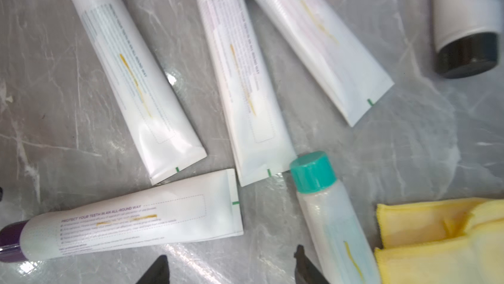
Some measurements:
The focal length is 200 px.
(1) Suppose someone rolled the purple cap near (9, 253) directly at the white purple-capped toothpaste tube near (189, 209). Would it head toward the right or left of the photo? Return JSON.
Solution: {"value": "right"}
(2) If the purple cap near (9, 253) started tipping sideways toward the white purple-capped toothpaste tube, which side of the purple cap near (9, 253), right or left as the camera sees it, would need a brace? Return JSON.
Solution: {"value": "right"}
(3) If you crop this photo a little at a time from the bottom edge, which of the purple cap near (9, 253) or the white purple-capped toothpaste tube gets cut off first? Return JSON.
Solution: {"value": "the purple cap"}
